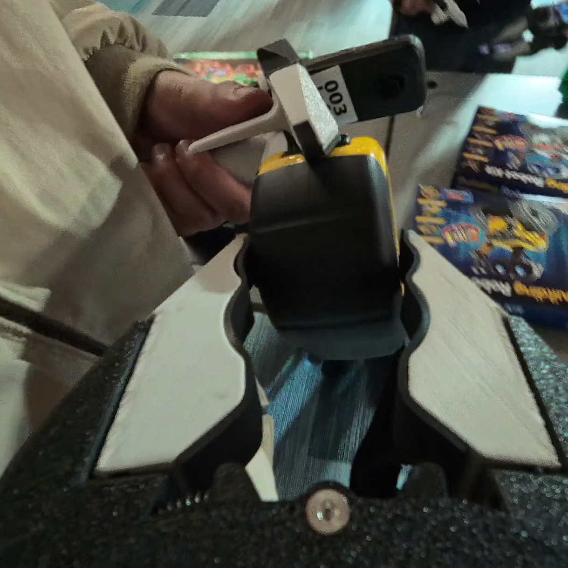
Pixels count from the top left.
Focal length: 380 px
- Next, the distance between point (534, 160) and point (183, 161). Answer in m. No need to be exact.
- 0.71 m
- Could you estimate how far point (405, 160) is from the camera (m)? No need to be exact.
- 0.78 m
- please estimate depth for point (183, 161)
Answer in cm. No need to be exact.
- 21 cm
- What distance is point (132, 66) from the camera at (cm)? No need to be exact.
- 23 cm
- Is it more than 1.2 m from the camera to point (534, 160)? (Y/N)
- N
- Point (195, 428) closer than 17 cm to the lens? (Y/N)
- Y
